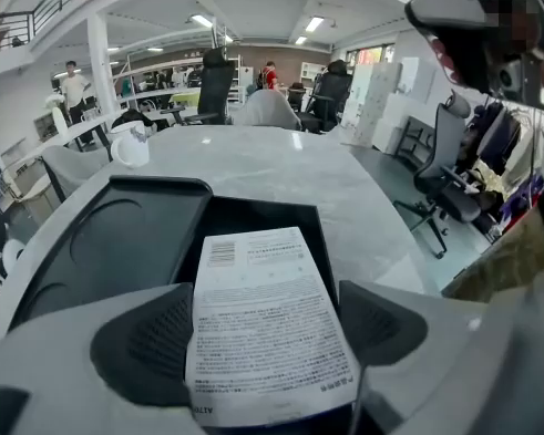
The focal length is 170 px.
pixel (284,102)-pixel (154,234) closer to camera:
pixel (154,234)
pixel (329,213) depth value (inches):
10
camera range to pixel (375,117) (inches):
105
